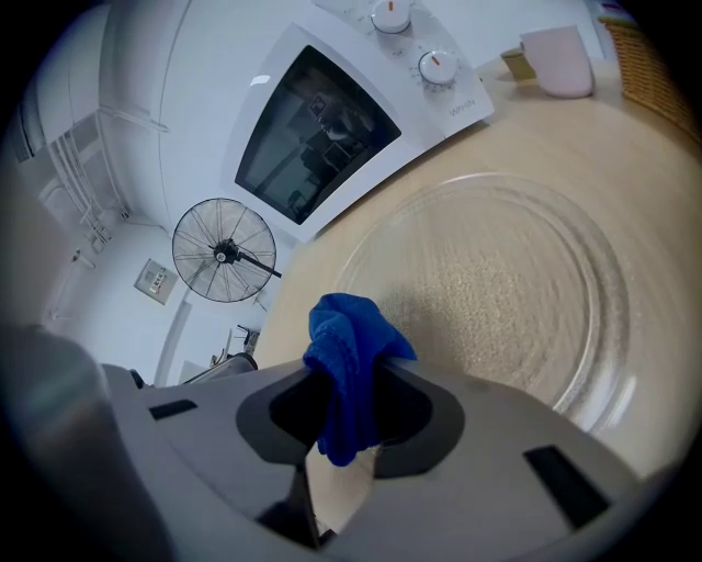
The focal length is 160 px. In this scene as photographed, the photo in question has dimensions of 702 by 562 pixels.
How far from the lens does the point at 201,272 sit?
1.08 m

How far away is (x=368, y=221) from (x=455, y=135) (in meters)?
0.19

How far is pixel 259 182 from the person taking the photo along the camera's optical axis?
10.45 inches

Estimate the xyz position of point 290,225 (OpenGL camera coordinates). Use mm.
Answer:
(-145, 116, -355)

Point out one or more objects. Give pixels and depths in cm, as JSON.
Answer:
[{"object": "bunched blue cloth", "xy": [344, 357], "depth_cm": 8.9}]

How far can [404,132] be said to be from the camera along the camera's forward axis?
0.17 meters

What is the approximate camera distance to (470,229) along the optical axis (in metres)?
0.11

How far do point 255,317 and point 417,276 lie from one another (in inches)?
111.93

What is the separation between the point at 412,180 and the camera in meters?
0.21

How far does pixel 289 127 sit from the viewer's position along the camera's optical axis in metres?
0.18

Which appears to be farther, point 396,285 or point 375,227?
point 375,227

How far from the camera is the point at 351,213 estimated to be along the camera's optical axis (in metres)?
0.31

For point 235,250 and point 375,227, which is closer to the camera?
point 375,227

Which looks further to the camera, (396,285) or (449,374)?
(396,285)

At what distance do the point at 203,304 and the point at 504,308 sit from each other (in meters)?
2.98

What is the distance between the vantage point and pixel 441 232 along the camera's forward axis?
133 mm

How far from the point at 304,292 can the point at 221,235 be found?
3.852 feet

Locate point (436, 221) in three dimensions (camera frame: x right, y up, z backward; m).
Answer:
(0.077, 0.052, -0.143)
